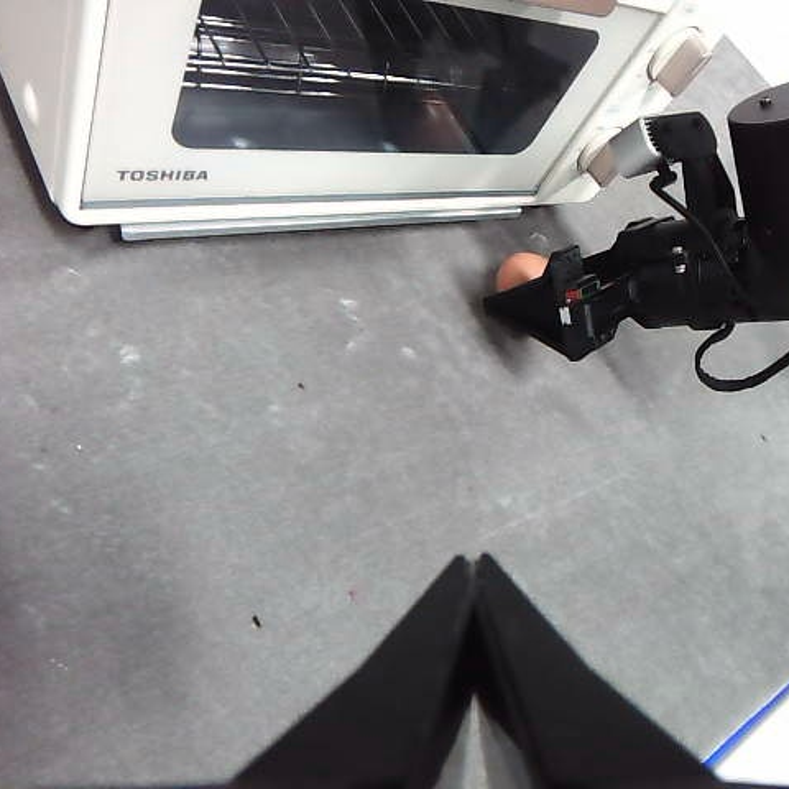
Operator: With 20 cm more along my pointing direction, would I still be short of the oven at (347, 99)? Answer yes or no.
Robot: Yes
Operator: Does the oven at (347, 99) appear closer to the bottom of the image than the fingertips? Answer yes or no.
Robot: No
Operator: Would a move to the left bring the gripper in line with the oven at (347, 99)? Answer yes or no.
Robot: Yes
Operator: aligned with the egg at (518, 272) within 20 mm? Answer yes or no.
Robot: No
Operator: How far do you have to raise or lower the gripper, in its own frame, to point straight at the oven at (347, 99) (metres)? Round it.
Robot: 0.08 up
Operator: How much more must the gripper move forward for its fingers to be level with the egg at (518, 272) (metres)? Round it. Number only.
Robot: 0.37
